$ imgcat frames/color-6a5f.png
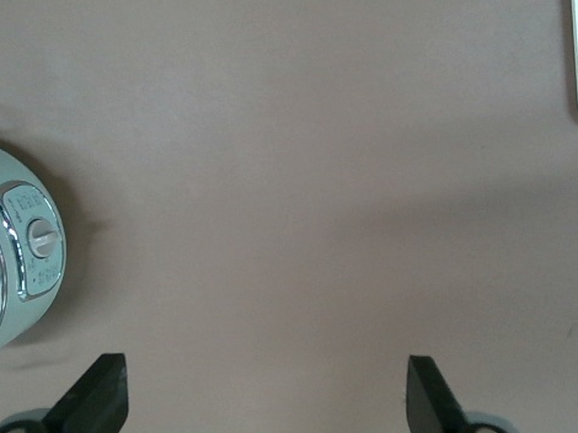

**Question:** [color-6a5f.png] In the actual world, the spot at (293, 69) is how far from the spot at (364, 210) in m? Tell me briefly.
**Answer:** It comes to 0.182 m.

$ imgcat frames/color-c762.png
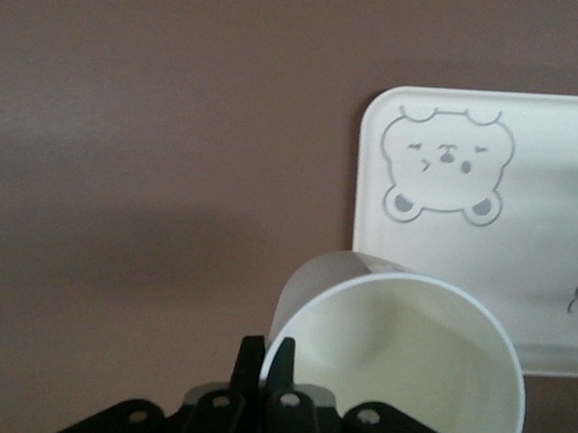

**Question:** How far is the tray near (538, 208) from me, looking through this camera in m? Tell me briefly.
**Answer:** It's roughly 0.369 m from the lens.

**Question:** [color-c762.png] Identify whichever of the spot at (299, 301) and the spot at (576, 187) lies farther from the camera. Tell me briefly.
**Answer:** My answer is the spot at (576, 187).

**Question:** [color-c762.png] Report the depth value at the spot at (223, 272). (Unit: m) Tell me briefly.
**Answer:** Roughly 0.383 m from the viewpoint.

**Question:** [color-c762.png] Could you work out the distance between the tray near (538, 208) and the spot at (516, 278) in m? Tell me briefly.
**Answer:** Roughly 0.058 m.

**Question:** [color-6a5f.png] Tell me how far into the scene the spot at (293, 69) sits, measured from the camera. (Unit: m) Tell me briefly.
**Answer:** Close to 0.530 m.

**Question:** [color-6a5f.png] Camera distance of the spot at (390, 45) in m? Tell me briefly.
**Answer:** It's roughly 0.523 m from the lens.

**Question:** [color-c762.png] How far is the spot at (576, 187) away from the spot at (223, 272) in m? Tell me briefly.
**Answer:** Straight line: 0.285 m.

